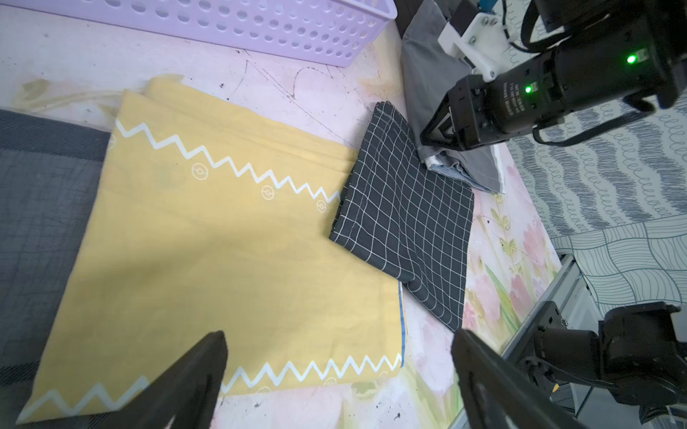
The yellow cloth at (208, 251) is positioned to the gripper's left.
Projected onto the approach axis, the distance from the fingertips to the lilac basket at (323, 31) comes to twenty-four centimetres.
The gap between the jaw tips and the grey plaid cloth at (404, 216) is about twenty centimetres.
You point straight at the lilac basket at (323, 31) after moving two centimetres left and thirteen centimetres up.
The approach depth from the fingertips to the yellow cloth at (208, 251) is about seven centimetres.
